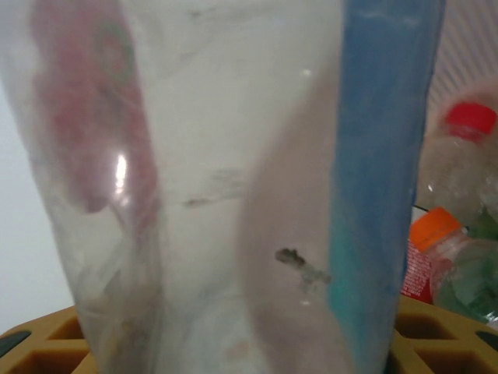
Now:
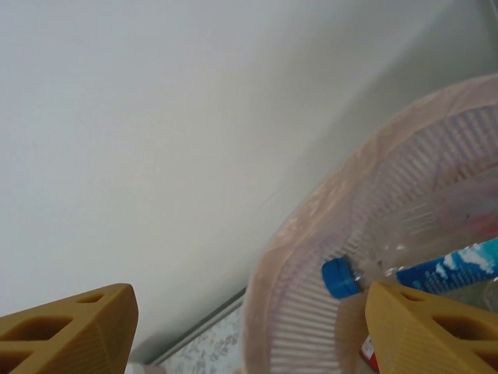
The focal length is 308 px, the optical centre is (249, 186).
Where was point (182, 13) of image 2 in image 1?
out of view
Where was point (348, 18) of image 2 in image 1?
out of view
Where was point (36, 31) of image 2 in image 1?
out of view
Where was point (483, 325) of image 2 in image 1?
on the gripper
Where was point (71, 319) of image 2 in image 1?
on the gripper
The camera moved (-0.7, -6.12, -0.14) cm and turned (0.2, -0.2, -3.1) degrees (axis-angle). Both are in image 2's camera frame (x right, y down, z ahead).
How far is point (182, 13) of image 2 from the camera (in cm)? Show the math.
In image 1: out of view, so can't triangulate
Estimated depth ≈ 31.4 cm
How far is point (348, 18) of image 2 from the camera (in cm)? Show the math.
In image 1: out of view, so can't triangulate
Estimated depth ≈ 35.1 cm
